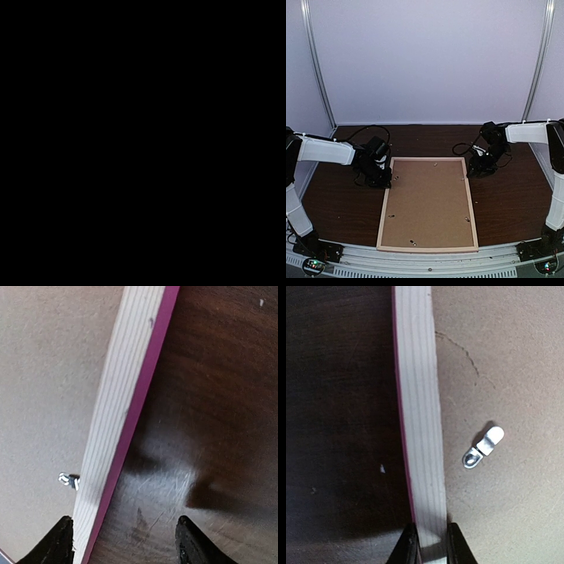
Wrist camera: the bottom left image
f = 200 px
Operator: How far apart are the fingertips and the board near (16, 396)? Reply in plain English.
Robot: From the fingertips, the distance to the board near (16, 396) comes to 110 mm.
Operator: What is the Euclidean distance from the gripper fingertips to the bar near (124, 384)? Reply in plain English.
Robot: The Euclidean distance from the gripper fingertips to the bar near (124, 384) is 70 mm.
